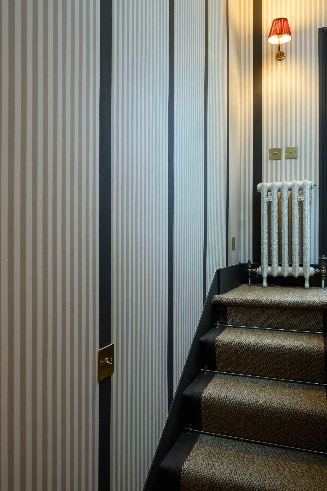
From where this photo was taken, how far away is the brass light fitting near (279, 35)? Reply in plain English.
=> Looking through the camera, the brass light fitting near (279, 35) is about 3.354 meters away.
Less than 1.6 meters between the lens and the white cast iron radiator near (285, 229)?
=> no
